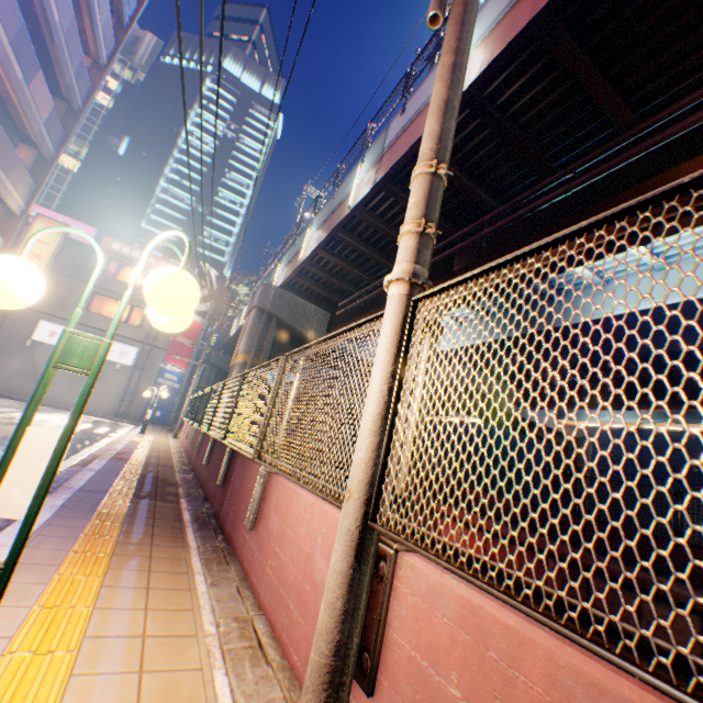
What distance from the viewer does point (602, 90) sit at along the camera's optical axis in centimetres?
694

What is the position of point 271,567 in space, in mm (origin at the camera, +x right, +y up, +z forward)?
(-667, -1807, 2943)

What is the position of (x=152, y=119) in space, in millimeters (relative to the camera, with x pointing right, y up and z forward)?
(-31975, 37260, 56375)

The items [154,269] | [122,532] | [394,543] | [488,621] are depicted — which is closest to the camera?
[488,621]

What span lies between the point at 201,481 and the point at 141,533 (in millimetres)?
3757

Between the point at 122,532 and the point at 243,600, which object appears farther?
the point at 122,532

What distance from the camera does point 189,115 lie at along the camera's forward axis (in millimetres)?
59219

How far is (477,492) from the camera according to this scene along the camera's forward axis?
1423 centimetres

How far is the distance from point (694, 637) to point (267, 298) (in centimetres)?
1997

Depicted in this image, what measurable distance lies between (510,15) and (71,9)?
18.4 metres

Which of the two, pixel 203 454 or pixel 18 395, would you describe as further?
pixel 18 395

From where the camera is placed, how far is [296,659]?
7.15 ft

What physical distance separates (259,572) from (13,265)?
9.52ft

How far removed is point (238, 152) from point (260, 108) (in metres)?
10.9

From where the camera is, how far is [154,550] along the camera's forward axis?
11.8 ft

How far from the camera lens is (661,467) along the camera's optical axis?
115 feet

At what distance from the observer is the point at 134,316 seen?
2752 cm

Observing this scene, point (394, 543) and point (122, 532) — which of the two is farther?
point (122, 532)

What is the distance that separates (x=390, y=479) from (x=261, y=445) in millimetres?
2339

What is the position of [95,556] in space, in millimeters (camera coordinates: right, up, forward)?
(-2295, -1833, 3145)

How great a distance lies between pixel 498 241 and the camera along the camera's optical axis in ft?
33.9

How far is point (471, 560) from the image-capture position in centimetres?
116

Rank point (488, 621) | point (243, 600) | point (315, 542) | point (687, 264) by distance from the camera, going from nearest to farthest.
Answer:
point (488, 621)
point (315, 542)
point (243, 600)
point (687, 264)
